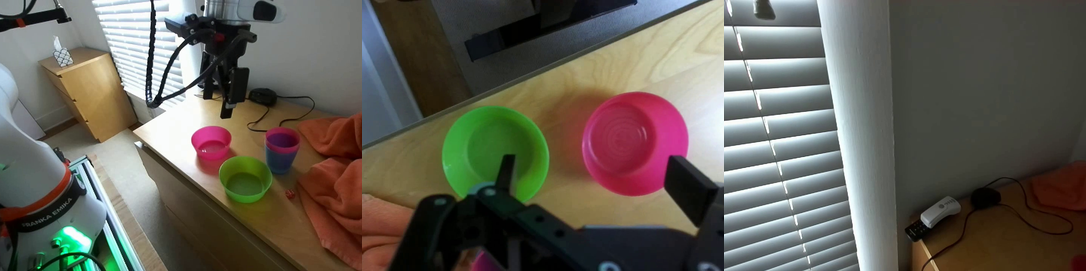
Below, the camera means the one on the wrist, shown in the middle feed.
The depth of the spot at pixel (381,86) is 928 mm.
The camera is separated from the green bowl at (495,146) by 351 mm.
The camera's distance to the spot at pixel (550,120) comes out to 351 mm.
The pink bowl at (622,139) has a depth from the camera of 347 mm.
A string stretched from the pink bowl at (622,139) to the green bowl at (495,146) would measure 160 mm.
